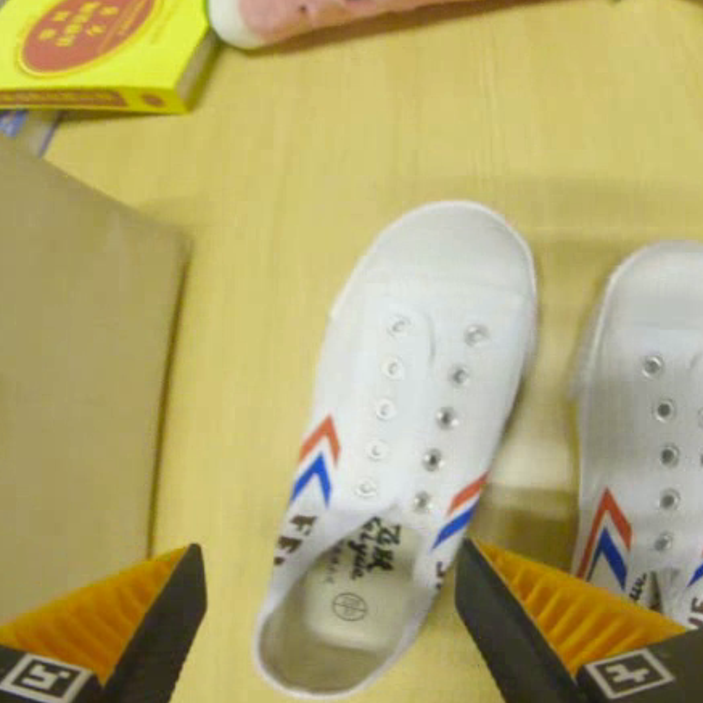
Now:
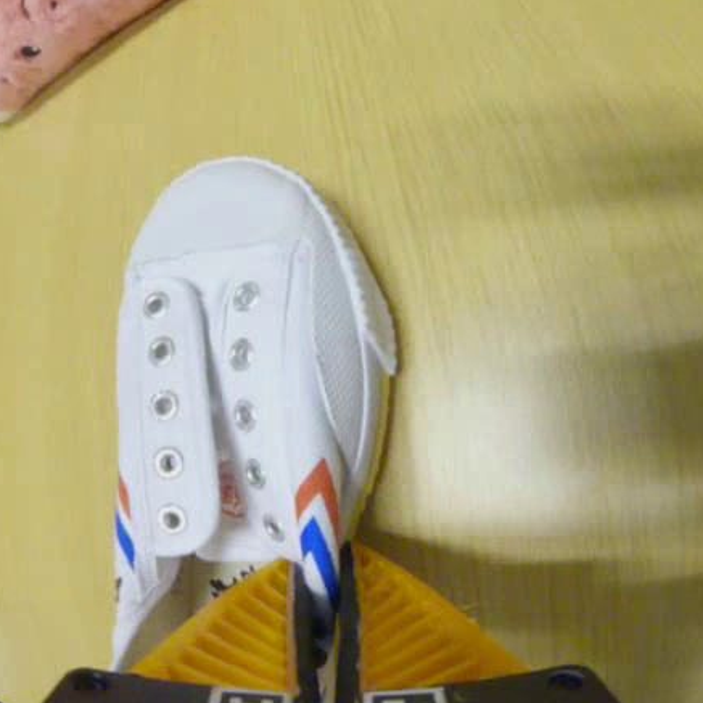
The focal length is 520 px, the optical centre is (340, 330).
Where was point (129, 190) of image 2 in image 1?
[506, 201]
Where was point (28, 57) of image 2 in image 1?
out of view
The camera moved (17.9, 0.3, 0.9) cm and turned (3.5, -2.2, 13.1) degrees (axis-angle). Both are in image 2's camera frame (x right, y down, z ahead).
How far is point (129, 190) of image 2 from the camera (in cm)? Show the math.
Match in image 1: (506, 201)
Lens distortion: too large to triangulate
Depth ≈ 23.4 cm
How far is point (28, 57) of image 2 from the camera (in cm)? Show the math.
Match in image 1: out of view, so can't triangulate
Depth ≈ 25.9 cm
